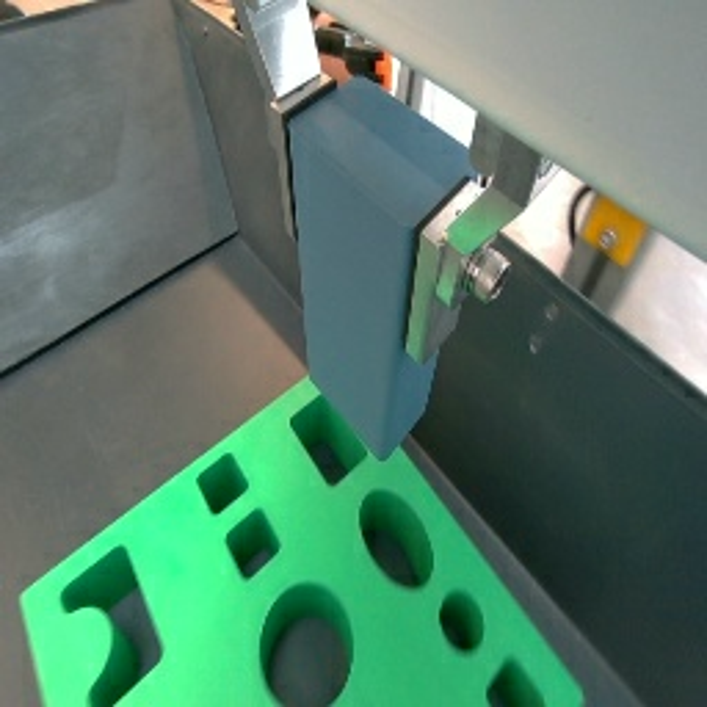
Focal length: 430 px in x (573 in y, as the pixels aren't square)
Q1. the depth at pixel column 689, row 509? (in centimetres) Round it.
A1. 24 centimetres

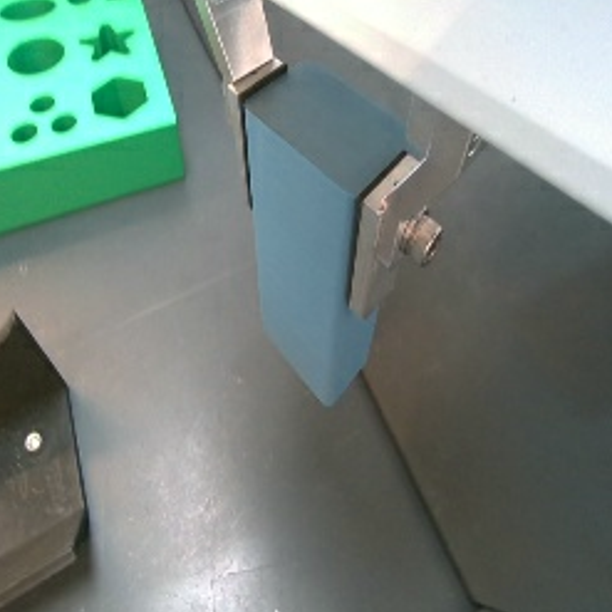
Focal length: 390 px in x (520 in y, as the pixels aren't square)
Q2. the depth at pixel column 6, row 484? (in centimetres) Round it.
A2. 24 centimetres

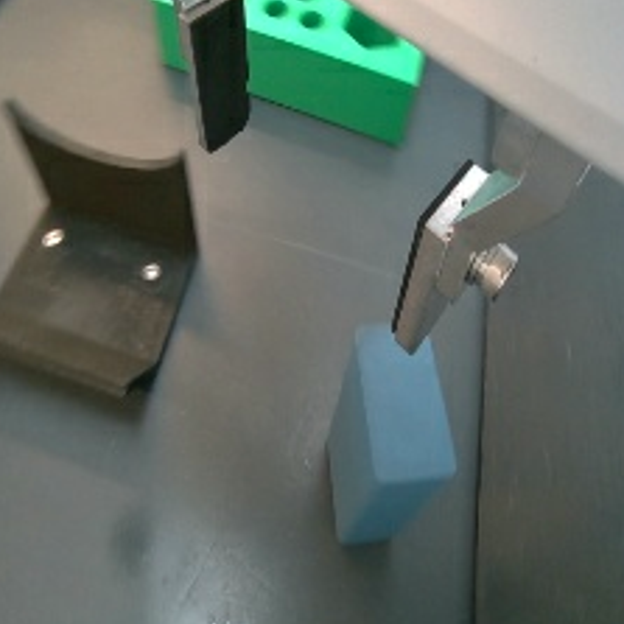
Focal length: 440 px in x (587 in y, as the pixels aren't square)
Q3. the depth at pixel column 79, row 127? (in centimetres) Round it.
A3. 36 centimetres

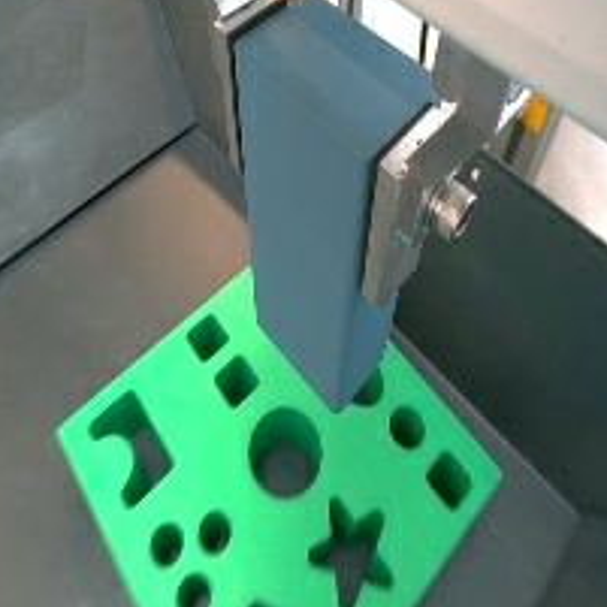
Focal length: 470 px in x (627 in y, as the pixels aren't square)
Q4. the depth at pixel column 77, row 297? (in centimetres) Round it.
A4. 45 centimetres

